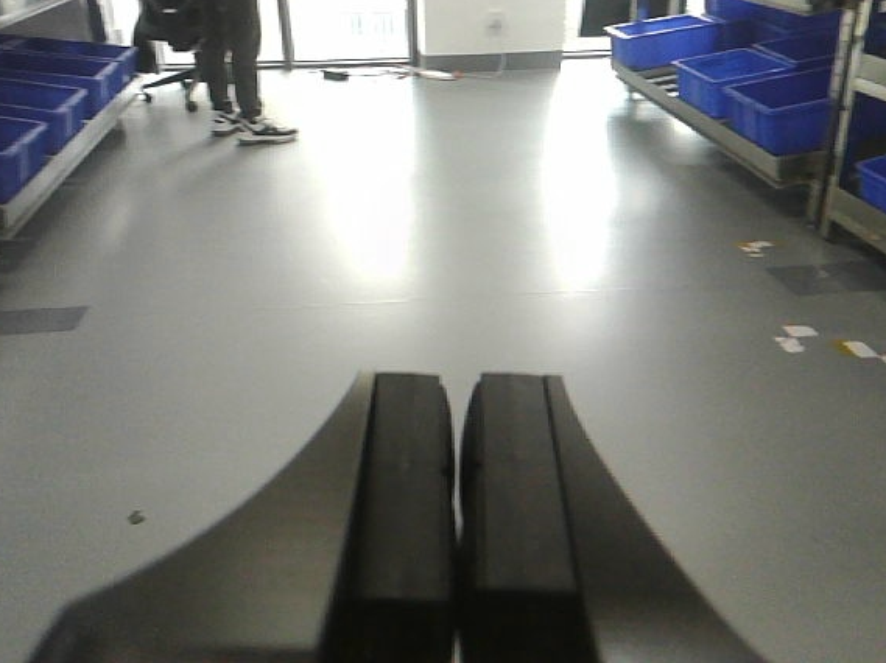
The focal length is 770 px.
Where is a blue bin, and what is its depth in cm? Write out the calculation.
Pixel: (703, 75)
Edge pixels: (679, 93), (784, 73)
Apparent span = sqrt((784 - 679)**2 + (93 - 73)**2) = 107 px
Real span ~ 43.2 cm
Distance = focal length * real span / apparent span = 770 * 43.2 / 107 = 310.9 cm
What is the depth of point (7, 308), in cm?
208.3
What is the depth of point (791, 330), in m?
1.941
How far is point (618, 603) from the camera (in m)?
0.072
